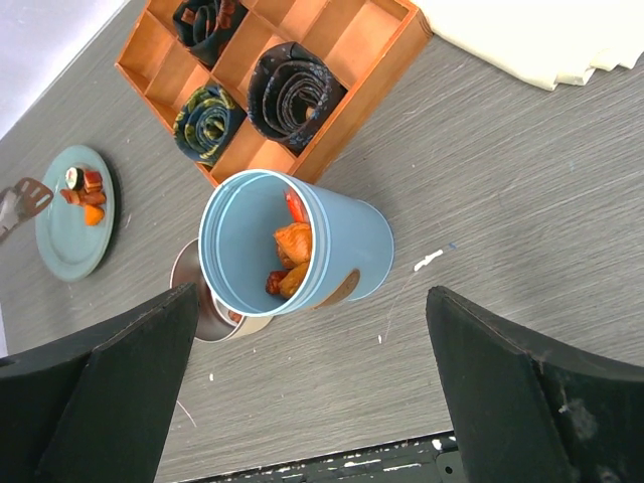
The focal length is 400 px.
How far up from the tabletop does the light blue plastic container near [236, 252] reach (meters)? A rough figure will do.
As it sits, the light blue plastic container near [236, 252] is 0.15m tall.
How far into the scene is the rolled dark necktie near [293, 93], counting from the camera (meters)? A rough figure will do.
The rolled dark necktie near [293, 93] appears at a camera distance of 0.41m.
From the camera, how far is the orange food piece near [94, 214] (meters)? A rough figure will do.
Along the camera's viewing axis, the orange food piece near [94, 214] is 0.60m out.
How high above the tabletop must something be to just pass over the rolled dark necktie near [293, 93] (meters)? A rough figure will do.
The top of the rolled dark necktie near [293, 93] is 0.07m above the tabletop.
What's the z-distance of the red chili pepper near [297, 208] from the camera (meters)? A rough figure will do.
The distance between the camera and the red chili pepper near [297, 208] comes out to 0.33m.
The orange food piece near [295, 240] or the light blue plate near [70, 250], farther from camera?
Looking at the orange food piece near [295, 240] and the light blue plate near [70, 250], the one further back is the light blue plate.
